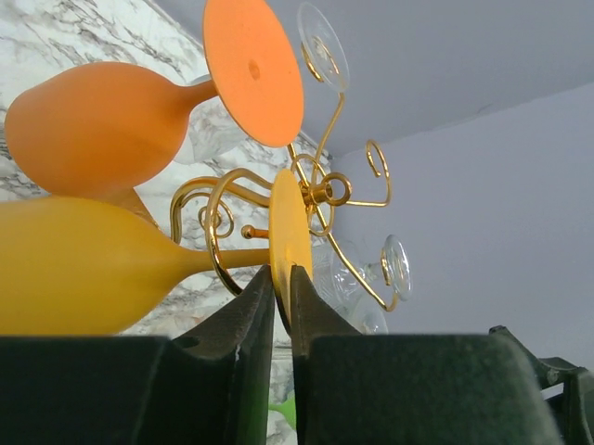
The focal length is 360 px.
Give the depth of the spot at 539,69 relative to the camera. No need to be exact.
Somewhere near 0.72 m.
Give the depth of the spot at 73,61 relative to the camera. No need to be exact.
Somewhere near 0.45 m.
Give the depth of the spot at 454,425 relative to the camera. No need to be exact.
Somewhere near 0.03 m.
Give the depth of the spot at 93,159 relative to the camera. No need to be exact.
Somewhere near 0.21 m.
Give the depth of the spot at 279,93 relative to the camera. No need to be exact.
Somewhere near 0.19 m.
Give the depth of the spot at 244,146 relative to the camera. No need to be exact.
Somewhere near 0.71 m.
